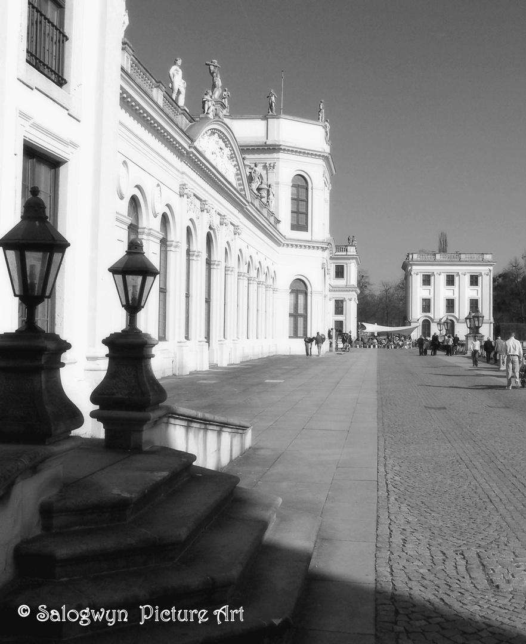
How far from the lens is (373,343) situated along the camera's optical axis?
7431 cm

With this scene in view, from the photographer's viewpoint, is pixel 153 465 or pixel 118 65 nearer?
pixel 153 465

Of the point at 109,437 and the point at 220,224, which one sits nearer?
the point at 109,437

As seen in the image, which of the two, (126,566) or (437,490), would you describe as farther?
(437,490)

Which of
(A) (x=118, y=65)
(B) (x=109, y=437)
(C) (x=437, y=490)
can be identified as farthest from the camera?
(A) (x=118, y=65)

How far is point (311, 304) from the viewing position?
46.2 metres

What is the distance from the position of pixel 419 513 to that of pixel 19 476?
13.8 feet

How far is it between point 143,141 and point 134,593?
669 inches

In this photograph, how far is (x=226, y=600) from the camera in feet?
13.1

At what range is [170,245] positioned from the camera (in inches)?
860

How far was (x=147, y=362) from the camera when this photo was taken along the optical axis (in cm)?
633

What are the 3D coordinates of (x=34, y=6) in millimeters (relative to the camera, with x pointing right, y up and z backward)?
(-3163, 4370, -9344)

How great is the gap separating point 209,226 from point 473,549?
22254mm

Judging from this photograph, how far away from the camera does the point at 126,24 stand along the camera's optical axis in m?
16.1

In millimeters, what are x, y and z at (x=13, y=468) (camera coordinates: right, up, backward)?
(-1277, -752, -3447)

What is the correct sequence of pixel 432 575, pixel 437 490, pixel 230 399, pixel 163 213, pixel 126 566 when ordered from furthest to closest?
pixel 163 213 → pixel 230 399 → pixel 437 490 → pixel 432 575 → pixel 126 566

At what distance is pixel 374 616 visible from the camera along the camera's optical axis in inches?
168

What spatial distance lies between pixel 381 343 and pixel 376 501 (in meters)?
72.8

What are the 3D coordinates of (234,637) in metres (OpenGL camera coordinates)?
(-0.16, -1.70, -3.64)

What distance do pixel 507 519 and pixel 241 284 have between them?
1099 inches

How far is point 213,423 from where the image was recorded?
791cm

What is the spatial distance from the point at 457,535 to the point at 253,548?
2116 mm

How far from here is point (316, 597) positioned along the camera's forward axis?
15.0 ft
